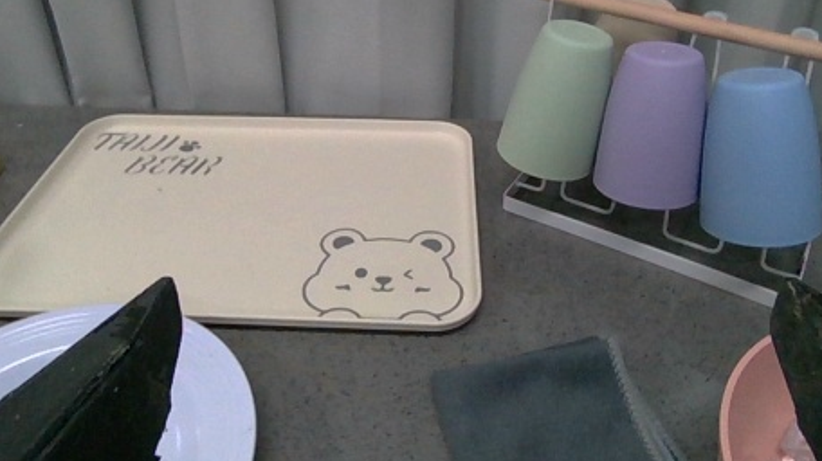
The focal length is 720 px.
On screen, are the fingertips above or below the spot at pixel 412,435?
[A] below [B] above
B
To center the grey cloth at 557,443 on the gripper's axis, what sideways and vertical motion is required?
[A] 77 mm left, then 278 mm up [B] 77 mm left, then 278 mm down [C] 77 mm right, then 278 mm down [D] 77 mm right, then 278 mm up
C
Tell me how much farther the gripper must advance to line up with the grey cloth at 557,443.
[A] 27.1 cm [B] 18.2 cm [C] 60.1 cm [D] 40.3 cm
B
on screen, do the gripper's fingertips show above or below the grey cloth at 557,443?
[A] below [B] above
B
